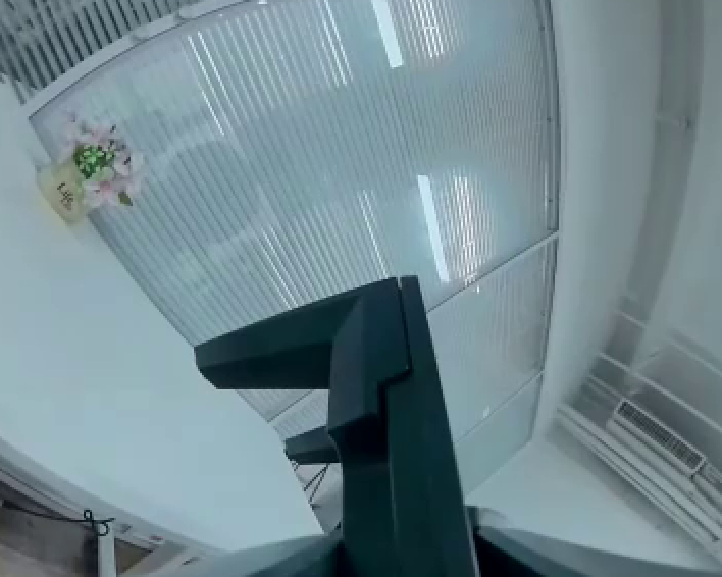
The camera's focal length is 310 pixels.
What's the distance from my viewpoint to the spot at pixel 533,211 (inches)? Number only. 49.4
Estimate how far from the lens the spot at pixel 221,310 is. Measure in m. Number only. 0.838
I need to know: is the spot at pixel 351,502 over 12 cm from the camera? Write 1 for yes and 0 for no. 0
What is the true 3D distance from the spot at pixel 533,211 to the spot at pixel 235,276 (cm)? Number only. 119.6
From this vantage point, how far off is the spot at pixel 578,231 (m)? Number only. 1.413
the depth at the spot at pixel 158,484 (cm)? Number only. 29.6
